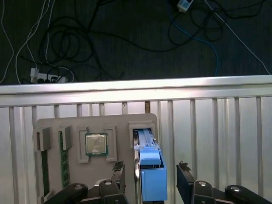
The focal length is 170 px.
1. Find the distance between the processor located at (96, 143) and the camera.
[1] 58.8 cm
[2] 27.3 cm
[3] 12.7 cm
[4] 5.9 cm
2
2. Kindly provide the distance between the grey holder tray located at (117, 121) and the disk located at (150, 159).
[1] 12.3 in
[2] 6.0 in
2
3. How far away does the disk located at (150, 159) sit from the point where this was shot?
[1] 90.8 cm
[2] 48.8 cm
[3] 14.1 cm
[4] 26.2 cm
3
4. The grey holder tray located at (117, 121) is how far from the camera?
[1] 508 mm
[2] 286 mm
2
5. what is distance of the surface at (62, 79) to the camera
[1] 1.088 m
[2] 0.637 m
1
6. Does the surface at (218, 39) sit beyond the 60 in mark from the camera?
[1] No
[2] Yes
1
